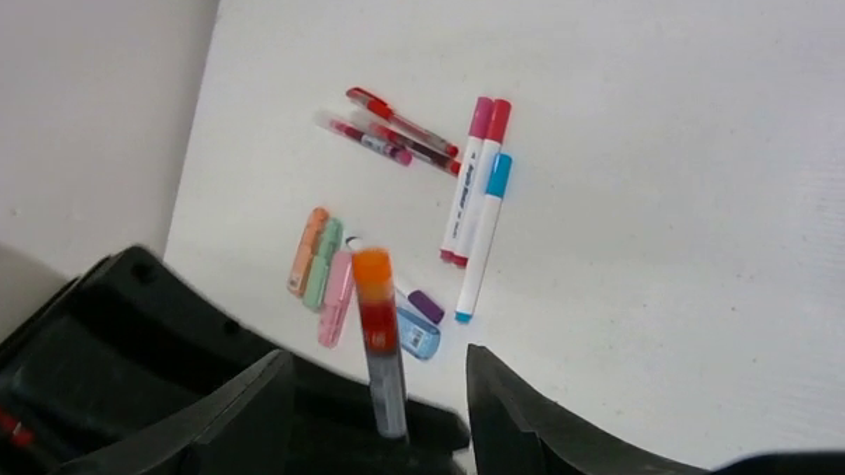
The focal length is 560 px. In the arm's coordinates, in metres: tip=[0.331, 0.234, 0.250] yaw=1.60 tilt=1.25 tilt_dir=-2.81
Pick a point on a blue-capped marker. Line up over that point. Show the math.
Blue-capped marker: pixel (498, 182)
Spot straight below the gripper: (658, 396)
Gap right in the image ≈ -0.084 m
Gap up in the image ≈ 0.153 m
Image right, in the arm's axes = (cos(yaw), sin(yaw)) = (cos(1.60), sin(1.60)) = (-0.029, 1.000)
Image up, in the arm's axes = (-sin(yaw), cos(yaw)) = (-1.000, -0.029)
Move = gap right * image right + gap up * image up = -0.084 * (-0.029, 1.000) + 0.153 * (-1.000, -0.029) = (-0.151, -0.088) m
Target = tip + move = (0.331, 0.234) + (-0.151, -0.088) = (0.180, 0.146) m
Length of the move = sqrt((-0.151)^2 + (-0.088)^2) = 0.175 m
Lined up before moving (within 0.02 m)? 0.175 >= 0.02, so no
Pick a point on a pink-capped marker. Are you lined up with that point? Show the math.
Pink-capped marker: pixel (338, 290)
Spot straight below the gripper: (658, 396)
Gap right in the image ≈ -0.250 m
Gap up in the image ≈ 0.104 m
Image right, in the arm's axes = (cos(yaw), sin(yaw)) = (cos(1.60), sin(1.60)) = (-0.029, 1.000)
Image up, in the arm's axes = (-sin(yaw), cos(yaw)) = (-1.000, -0.029)
Move = gap right * image right + gap up * image up = -0.250 * (-0.029, 1.000) + 0.104 * (-1.000, -0.029) = (-0.097, -0.253) m
Target = tip + move = (0.331, 0.234) + (-0.097, -0.253) = (0.234, -0.019) m
Length of the move = sqrt((-0.097)^2 + (-0.253)^2) = 0.271 m
Lined up (within 0.02 m)? 0.271 >= 0.02, so no
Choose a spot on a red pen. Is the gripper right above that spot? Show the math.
Red pen: pixel (360, 95)
Spot straight below the gripper: (658, 396)
Gap right in the image ≈ -0.215 m
Gap up in the image ≈ 0.278 m
Image right, in the arm's axes = (cos(yaw), sin(yaw)) = (cos(1.60), sin(1.60)) = (-0.029, 1.000)
Image up, in the arm's axes = (-sin(yaw), cos(yaw)) = (-1.000, -0.029)
Move = gap right * image right + gap up * image up = -0.215 * (-0.029, 1.000) + 0.278 * (-1.000, -0.029) = (-0.272, -0.223) m
Target = tip + move = (0.331, 0.234) + (-0.272, -0.223) = (0.059, 0.011) m
Length of the move = sqrt((-0.272)^2 + (-0.223)^2) = 0.352 m
Lined up (within 0.02 m)? 0.352 >= 0.02, so no
